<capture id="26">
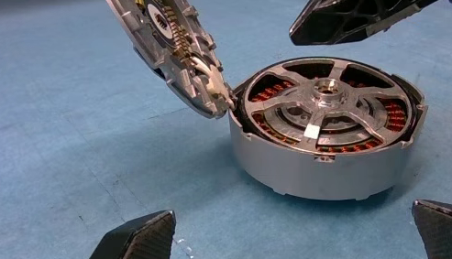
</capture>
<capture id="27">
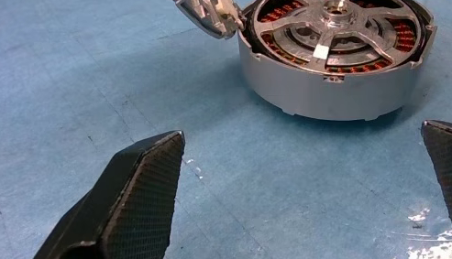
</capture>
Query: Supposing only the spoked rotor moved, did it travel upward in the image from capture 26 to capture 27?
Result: yes
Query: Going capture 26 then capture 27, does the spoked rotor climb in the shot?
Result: yes
